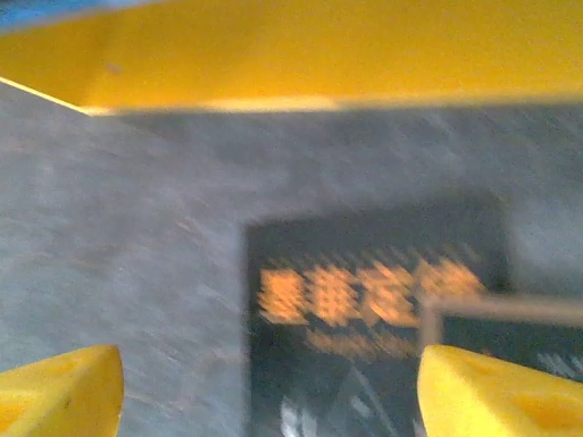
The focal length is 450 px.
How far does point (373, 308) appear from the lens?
23.2cm

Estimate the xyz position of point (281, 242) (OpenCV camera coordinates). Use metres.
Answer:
(-0.006, 0.014, 0.264)

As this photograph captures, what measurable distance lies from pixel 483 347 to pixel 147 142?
279mm

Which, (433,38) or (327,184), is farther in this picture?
(327,184)

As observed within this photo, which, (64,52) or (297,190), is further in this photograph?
(64,52)

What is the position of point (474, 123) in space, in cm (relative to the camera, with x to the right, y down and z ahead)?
(9.5, -5.0, 23.4)

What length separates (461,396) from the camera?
0.077 m

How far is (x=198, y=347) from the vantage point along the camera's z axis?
300 millimetres

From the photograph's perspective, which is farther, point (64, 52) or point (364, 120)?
point (64, 52)

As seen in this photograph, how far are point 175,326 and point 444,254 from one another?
190mm

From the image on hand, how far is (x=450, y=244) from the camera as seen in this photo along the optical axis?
0.226 m

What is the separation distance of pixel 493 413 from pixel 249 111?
0.267 m

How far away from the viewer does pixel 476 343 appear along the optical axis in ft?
0.632

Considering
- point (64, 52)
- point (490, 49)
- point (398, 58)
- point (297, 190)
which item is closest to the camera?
point (490, 49)

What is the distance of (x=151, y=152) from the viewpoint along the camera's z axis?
347 mm

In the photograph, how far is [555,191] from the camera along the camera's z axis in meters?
0.213

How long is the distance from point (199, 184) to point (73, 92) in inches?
6.27

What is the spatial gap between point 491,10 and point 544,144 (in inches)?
2.93

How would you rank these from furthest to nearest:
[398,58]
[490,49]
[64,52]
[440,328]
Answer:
[64,52], [398,58], [490,49], [440,328]

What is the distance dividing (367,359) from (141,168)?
0.752 ft

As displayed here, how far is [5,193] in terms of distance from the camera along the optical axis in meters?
0.445

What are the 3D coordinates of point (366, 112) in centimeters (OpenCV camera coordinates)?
(4.4, -6.3, 26.4)

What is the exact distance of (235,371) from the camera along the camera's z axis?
28.3 cm
